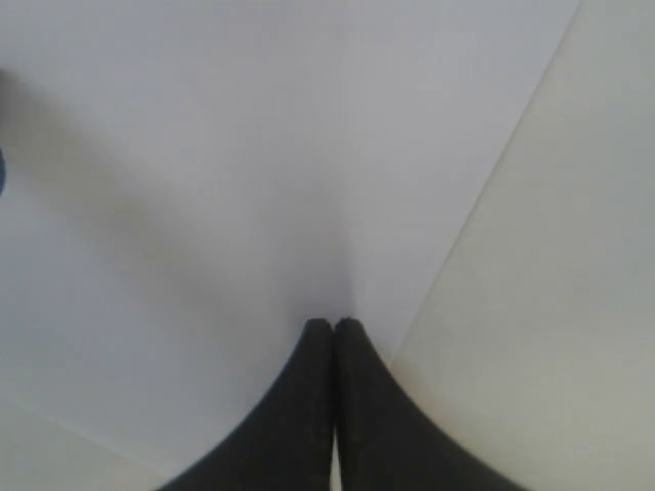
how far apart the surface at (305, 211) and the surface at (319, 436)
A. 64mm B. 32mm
A

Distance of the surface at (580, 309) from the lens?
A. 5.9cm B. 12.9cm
B

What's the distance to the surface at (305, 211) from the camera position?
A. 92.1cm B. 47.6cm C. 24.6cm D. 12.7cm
D

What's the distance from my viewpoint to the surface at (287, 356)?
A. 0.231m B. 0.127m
B

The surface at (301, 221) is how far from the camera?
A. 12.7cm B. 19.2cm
A

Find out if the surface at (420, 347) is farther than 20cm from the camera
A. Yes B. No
B

